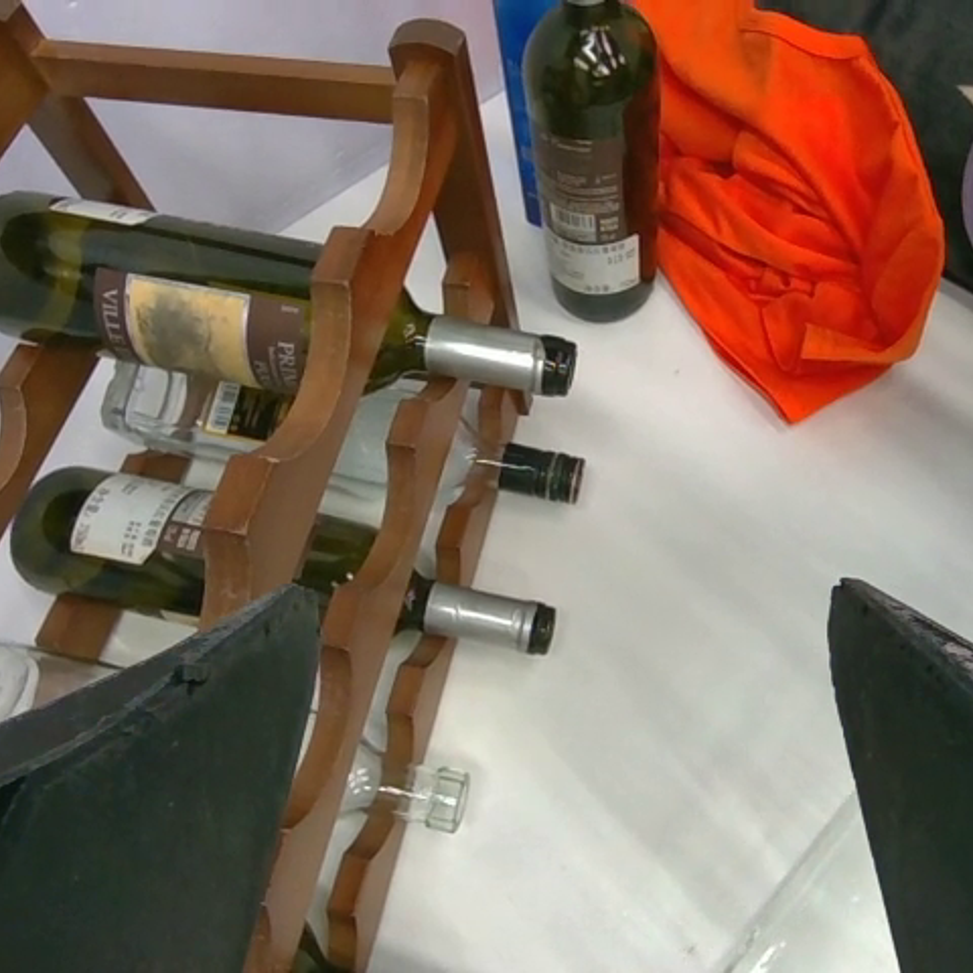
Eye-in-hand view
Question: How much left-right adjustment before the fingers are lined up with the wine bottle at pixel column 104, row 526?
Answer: Relative to the jaws, the side-to-side position of the wine bottle at pixel column 104, row 526 is 246 mm to the left.

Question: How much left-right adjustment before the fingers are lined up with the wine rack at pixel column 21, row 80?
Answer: Relative to the jaws, the side-to-side position of the wine rack at pixel column 21, row 80 is 251 mm to the left.

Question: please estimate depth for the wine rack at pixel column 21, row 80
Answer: Relative to the camera, the wine rack at pixel column 21, row 80 sits at a depth of 395 mm.

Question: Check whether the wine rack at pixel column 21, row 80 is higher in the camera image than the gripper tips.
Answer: Yes.

